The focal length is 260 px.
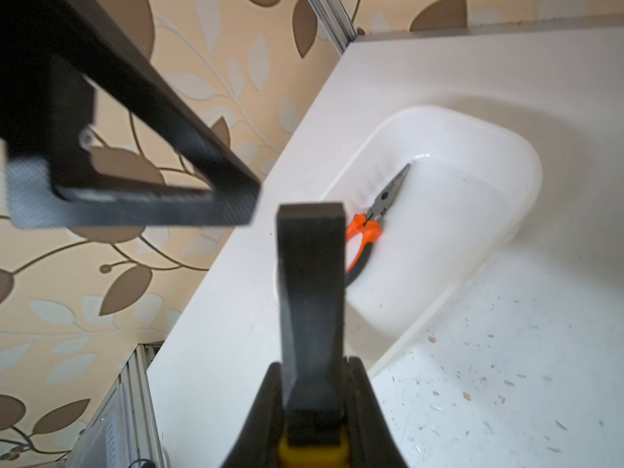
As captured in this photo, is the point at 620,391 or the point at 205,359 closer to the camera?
the point at 620,391

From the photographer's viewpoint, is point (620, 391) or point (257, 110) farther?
point (257, 110)

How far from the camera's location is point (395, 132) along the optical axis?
11.32 inches

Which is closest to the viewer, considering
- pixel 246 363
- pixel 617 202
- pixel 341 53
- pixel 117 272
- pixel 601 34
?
pixel 617 202

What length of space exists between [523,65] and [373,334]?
0.306 m

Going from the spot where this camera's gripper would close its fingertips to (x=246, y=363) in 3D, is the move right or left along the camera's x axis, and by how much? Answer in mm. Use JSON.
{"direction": "left", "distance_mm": 91}

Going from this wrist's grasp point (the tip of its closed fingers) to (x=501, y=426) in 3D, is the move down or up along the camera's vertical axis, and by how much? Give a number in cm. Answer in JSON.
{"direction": "down", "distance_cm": 8.3}

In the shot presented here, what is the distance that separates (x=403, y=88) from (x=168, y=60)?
1.183 ft

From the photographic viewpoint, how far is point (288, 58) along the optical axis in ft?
1.655

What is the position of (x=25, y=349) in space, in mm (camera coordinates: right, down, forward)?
(-481, 180, 438)

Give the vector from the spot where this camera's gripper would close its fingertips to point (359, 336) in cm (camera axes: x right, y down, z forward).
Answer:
(5.0, 5.1, 18.1)

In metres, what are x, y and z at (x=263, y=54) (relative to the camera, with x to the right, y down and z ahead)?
(-0.090, -0.308, 0.476)

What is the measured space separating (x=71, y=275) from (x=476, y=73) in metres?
0.648

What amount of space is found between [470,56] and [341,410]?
0.395 metres

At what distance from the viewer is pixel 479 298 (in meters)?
0.229

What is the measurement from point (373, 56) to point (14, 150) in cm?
46.6

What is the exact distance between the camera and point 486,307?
224mm

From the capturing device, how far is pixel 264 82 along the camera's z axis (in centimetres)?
49.9

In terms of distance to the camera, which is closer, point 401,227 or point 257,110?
point 401,227

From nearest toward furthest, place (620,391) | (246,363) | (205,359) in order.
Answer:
(620,391) → (246,363) → (205,359)

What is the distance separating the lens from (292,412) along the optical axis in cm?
6.7

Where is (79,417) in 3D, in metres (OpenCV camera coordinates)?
(-0.487, 0.357, 0.551)

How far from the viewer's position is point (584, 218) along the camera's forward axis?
206 mm

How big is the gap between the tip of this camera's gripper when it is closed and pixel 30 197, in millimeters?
103

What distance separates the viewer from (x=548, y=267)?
8.24 inches

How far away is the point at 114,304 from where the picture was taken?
49.3 cm

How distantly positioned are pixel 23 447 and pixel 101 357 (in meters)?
0.209
